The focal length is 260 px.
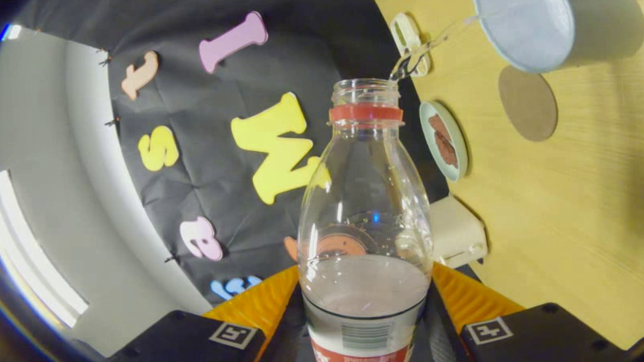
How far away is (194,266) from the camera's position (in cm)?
120.6

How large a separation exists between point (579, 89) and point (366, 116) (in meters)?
0.219

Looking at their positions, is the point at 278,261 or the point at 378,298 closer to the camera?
the point at 378,298

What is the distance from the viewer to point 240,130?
897mm

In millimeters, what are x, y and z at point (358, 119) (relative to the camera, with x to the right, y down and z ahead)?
(14, -27, 98)

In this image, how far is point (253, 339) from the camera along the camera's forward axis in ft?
0.237

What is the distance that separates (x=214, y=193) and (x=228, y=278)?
20.32 inches

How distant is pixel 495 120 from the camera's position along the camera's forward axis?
323 mm

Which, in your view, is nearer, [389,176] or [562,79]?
[389,176]

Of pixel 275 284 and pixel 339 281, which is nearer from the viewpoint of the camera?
pixel 339 281

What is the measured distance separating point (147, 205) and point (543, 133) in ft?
5.051

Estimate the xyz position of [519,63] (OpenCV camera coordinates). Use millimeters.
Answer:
(97, -67, 91)

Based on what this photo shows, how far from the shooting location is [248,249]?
1.062 m

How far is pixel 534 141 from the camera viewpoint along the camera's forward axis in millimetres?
245

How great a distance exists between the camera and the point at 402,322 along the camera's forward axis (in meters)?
0.096

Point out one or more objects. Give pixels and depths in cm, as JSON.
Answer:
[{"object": "cup", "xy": [546, 14], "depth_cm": 5.4}, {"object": "tilted bottle", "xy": [365, 239], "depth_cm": 9.4}, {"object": "coaster", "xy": [527, 103], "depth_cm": 22.6}]

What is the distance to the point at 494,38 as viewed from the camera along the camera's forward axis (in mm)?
99

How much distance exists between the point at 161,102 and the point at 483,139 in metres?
1.194
